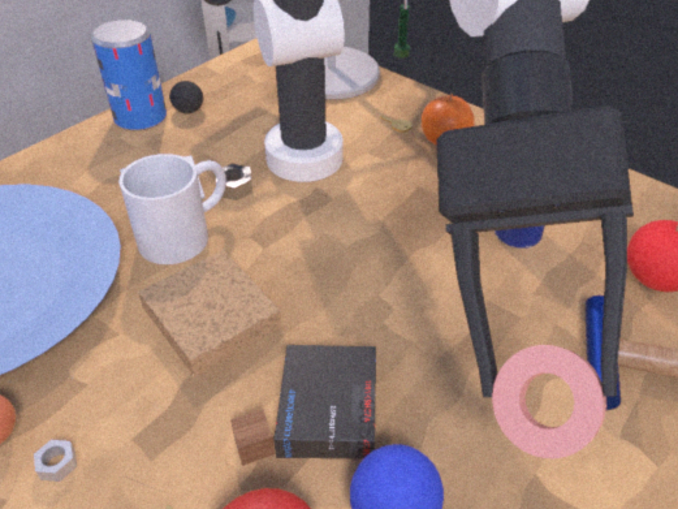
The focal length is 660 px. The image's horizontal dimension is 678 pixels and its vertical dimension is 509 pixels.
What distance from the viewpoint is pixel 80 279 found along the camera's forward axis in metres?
0.664

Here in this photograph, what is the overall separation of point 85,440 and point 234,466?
4.81 inches

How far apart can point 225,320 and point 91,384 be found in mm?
121

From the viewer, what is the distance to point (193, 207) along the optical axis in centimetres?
66.2

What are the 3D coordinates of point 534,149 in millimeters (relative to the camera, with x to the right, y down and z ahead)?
(119, -64, 392)

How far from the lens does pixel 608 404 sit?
553 millimetres

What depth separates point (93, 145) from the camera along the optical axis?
0.837m

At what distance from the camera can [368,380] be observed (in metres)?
0.553

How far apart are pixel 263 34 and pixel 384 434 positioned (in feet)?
1.353

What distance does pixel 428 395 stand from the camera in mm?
575

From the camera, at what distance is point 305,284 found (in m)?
0.668

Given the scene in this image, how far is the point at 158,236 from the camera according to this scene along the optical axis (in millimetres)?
663

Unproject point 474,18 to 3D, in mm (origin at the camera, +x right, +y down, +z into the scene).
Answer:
(94, -164, 445)
